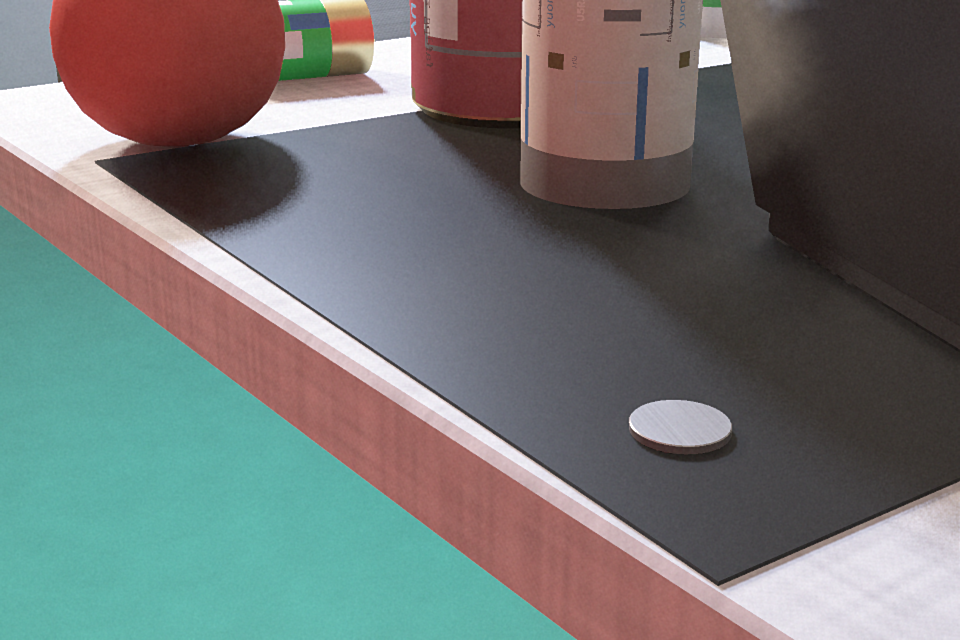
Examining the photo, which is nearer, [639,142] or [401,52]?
[639,142]

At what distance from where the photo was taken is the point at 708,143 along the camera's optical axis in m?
0.46

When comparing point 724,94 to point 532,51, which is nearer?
point 532,51

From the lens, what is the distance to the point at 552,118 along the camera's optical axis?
39.0 cm

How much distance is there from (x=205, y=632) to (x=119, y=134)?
3.668ft

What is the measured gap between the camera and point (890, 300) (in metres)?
0.32

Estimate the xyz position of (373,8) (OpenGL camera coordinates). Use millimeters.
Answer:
(-189, 554, -2331)

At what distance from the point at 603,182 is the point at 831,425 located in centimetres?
14.6

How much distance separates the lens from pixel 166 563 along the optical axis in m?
1.59

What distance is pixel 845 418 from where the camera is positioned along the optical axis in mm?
266

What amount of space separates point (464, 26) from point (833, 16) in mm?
198

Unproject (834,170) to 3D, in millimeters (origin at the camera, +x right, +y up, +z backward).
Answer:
(86, 36, -319)

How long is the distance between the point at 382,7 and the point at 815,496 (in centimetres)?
219.8

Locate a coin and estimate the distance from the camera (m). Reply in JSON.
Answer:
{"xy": [680, 427], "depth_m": 0.257}

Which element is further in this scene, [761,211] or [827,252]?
[761,211]

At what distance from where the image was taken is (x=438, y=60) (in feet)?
1.57

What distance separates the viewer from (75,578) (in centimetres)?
156.4

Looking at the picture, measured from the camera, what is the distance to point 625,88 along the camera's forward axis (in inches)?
14.95
